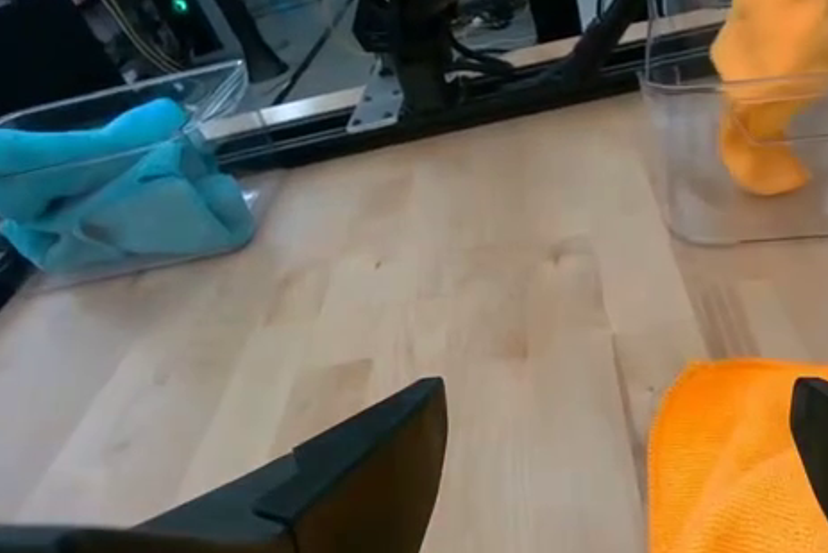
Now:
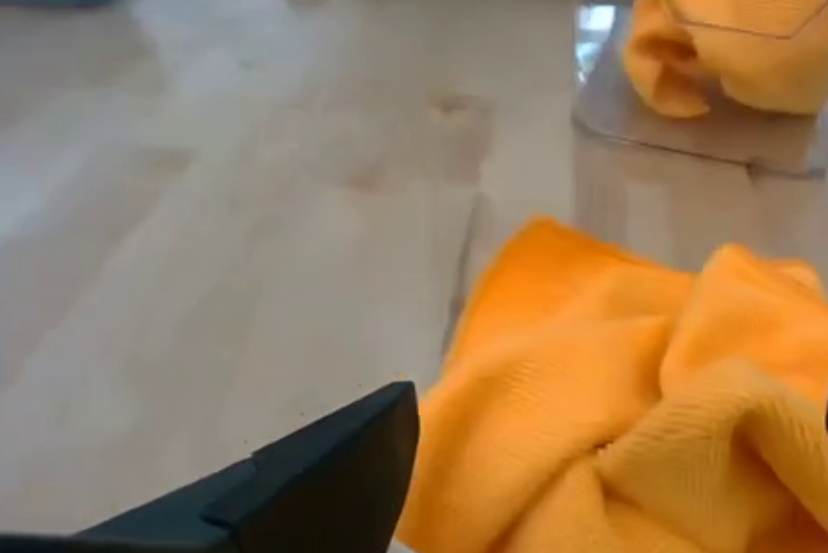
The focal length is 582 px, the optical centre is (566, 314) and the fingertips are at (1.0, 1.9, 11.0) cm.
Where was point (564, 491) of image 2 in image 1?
out of view
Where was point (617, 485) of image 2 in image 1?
out of view
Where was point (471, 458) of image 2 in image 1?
out of view
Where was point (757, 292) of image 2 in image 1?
out of view
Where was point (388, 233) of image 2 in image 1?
[554, 395]
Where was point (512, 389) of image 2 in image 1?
[741, 542]
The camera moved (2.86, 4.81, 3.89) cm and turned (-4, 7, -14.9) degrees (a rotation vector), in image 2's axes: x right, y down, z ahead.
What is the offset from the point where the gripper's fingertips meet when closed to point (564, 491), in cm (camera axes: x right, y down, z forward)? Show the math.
Same point in image 1: out of view, so can't triangulate
Depth by eye: about 13.8 cm
Right of the camera = (x - centre x) * depth / focal length = (564 - 566) * 13.8 / 582 = 0.0 cm
Down from the camera = (y - centre y) * depth / focal length = (491 - 314) * 13.8 / 582 = 4.2 cm
From the fingertips = (right, down, depth) - fingertips = (0.0, 4.2, 13.8) - (1.0, 1.9, 11.0) = (-1.0, 2.3, 2.8) cm
Is that point where the fingertips would close? no
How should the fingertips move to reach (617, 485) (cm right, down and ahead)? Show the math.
Same point in image 1: out of view, so can't triangulate
Depth by eye: about 13.9 cm
Right of the camera = (x - centre x) * depth / focal length = (617 - 566) * 13.9 / 582 = 1.2 cm
Down from the camera = (y - centre y) * depth / focal length = (485 - 314) * 13.9 / 582 = 4.1 cm
From the fingertips = (right, down, depth) - fingertips = (1.2, 4.1, 13.9) - (1.0, 1.9, 11.0) = (0.2, 2.2, 2.9) cm
Is that point where the fingertips would close? no
